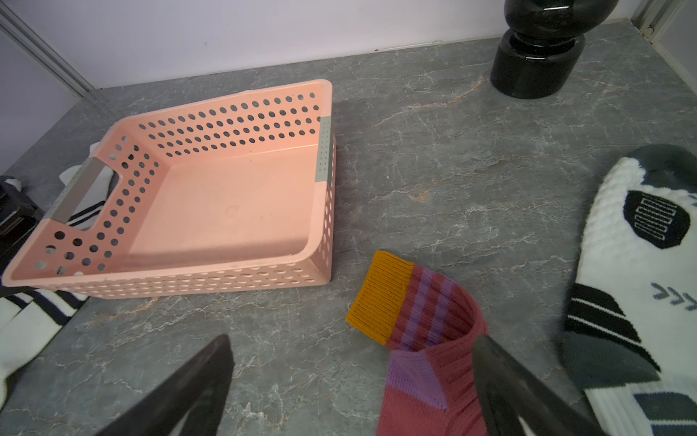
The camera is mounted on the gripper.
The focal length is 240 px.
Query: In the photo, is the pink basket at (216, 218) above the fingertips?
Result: yes
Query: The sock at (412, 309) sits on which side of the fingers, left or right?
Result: right
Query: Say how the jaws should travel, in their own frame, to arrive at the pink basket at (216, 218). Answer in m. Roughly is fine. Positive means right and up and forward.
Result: (-0.17, -0.06, 0.21)
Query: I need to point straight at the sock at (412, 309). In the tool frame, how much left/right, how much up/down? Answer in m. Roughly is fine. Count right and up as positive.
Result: (0.05, -0.08)
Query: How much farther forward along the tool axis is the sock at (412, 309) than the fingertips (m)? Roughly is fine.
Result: 0.09
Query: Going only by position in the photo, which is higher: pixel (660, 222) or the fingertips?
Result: pixel (660, 222)
